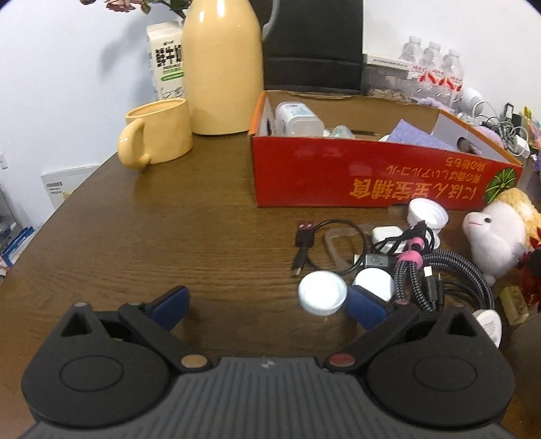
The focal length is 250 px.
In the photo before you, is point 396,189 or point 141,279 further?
point 396,189

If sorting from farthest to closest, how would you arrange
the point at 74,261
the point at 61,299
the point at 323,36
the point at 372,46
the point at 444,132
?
the point at 372,46 → the point at 323,36 → the point at 444,132 → the point at 74,261 → the point at 61,299

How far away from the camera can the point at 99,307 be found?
5.97 inches

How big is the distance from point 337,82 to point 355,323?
48.7 centimetres

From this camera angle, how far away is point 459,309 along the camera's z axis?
0.253 feet

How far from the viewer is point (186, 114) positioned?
0.327 metres

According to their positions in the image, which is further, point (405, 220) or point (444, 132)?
point (444, 132)

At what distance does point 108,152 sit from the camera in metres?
0.718

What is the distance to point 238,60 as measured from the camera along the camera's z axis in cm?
33.2

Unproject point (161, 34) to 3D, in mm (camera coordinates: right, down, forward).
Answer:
(-213, -380, 360)

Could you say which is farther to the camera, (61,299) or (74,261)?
(74,261)

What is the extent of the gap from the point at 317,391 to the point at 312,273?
0.379 ft

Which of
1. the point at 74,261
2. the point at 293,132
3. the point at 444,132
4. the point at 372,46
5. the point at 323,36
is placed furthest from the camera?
the point at 372,46

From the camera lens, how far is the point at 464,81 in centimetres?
46.9

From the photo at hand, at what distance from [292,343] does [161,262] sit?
4.72 inches

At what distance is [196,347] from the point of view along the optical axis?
0.134m

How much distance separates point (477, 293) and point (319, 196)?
0.534ft

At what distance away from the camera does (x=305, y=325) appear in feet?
0.475

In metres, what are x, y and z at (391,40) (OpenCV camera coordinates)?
(0.310, -0.471, 0.455)

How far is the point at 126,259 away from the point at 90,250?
51 mm

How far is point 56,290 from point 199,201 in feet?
0.562

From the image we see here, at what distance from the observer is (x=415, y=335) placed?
78 millimetres

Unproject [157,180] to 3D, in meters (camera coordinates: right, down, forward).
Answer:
(-0.141, -0.057, 0.294)
